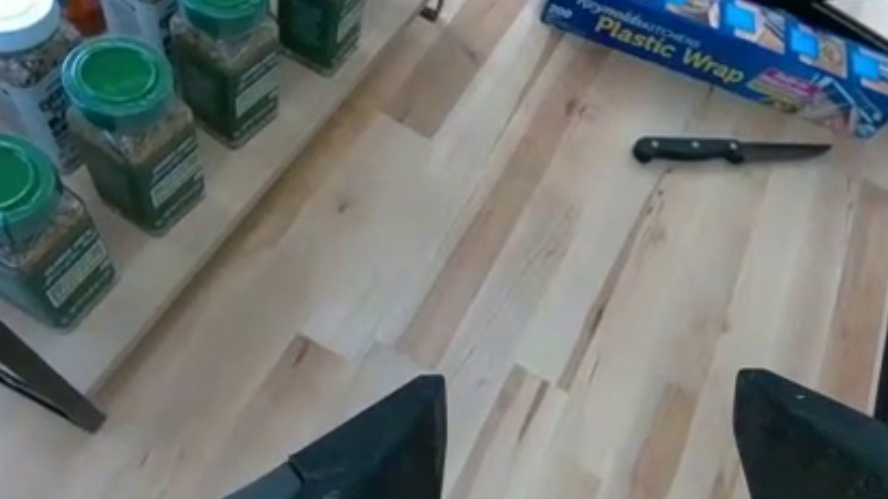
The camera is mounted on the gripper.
To grab the white-capped jar at <11, 39>, should the gripper head right or left in the camera's view? left
Which sideways direction, right or left, would not bring the gripper nearer to the green-capped jar at <16, 222> as the camera sees it? right
If the green-capped jar at <16, 222> were moved across to the opposite side of the gripper, which way would it go in the image, left or right? right
